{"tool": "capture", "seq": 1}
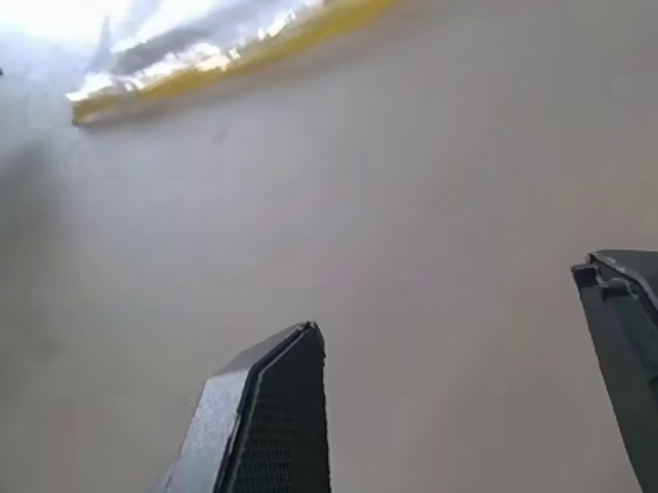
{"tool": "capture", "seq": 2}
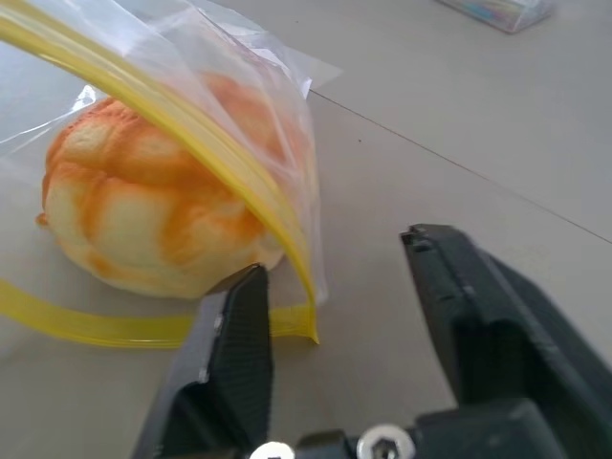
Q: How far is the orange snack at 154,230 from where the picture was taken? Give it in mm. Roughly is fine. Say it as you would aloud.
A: One hundred one millimetres.
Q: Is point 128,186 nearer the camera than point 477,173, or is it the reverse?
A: Point 128,186.
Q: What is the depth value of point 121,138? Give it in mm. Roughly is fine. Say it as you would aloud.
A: One hundred two millimetres.
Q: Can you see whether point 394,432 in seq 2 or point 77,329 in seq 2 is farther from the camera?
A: Point 77,329 in seq 2.
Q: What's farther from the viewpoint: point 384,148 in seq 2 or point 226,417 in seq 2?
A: Point 384,148 in seq 2.
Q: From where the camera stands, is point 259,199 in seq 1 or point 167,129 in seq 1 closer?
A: Point 259,199 in seq 1.
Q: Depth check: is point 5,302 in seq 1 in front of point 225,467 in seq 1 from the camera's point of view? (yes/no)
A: No.
